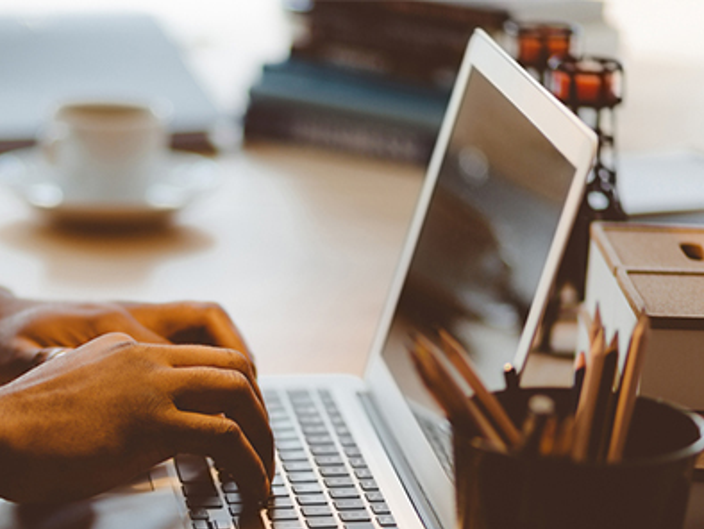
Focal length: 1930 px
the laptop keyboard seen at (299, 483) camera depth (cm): 97
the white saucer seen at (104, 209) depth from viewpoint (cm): 147
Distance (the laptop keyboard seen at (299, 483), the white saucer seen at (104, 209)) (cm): 55
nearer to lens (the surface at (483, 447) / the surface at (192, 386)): surface at (483, 447)
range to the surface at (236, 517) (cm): 93
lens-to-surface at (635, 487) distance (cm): 78
